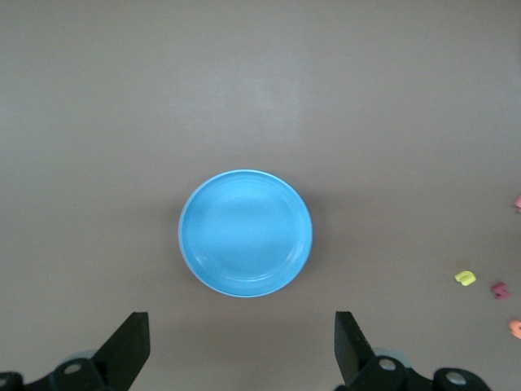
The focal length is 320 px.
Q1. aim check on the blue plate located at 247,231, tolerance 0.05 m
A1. Yes

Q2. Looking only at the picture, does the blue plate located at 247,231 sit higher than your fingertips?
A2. Yes.

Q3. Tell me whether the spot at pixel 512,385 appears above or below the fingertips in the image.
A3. Below.

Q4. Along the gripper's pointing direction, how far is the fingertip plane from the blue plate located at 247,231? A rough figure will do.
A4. Approx. 33 cm.

